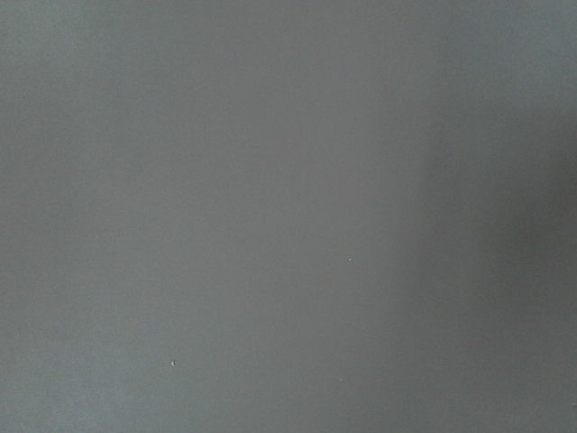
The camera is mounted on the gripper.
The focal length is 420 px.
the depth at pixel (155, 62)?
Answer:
33.1 centimetres.
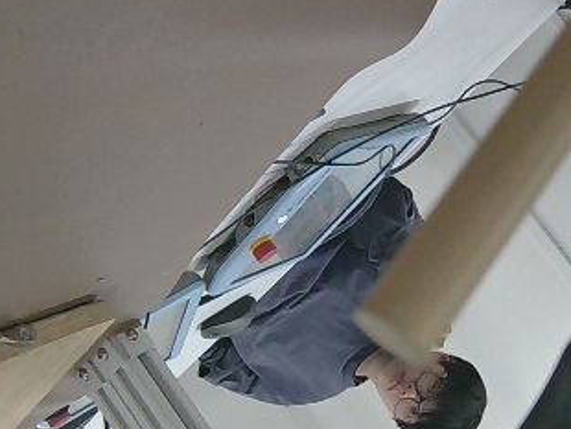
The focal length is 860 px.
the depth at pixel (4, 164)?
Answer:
34.3 centimetres.
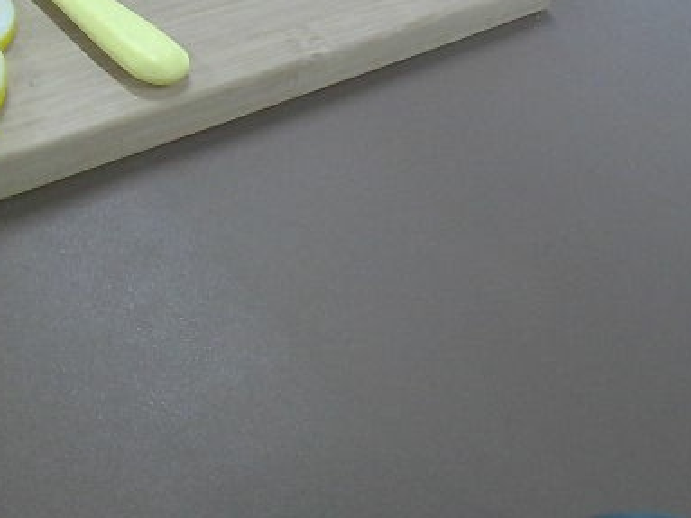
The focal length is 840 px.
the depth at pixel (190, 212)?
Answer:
27.8 centimetres.
